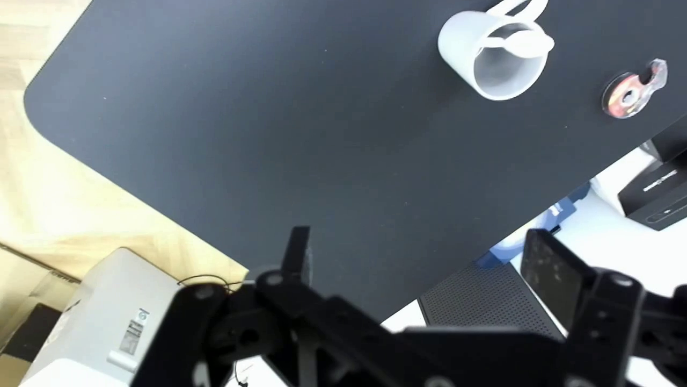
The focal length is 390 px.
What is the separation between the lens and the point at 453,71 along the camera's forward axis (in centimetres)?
55.3

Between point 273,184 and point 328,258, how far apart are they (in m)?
0.18

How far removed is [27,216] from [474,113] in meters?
1.57

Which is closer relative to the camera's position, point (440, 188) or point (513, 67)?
point (513, 67)

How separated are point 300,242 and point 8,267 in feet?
6.10

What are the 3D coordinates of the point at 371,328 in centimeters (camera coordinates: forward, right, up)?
(8.7, 0.6, -3.0)

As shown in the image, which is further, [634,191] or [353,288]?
[634,191]

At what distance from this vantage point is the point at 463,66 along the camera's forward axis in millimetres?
448

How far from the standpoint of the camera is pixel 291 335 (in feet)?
0.33

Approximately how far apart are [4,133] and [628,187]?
5.894 ft

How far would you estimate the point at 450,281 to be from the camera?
1.22 metres

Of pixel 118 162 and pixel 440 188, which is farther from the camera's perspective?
pixel 440 188

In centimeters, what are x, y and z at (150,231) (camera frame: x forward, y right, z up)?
(151.2, -75.1, -13.7)

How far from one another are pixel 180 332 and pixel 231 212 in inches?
21.84

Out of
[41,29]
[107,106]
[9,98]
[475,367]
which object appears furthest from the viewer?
[9,98]

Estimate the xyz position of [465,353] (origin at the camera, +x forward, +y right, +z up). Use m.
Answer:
(0.088, 0.027, -0.035)

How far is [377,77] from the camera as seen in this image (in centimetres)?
54.3

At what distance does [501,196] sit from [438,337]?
25.11 inches

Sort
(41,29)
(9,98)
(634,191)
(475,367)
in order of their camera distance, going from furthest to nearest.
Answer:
(9,98)
(41,29)
(634,191)
(475,367)

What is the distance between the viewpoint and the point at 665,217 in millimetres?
923

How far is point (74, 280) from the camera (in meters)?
1.58

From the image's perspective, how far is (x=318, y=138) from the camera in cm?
58.0

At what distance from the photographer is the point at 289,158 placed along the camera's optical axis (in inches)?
23.25
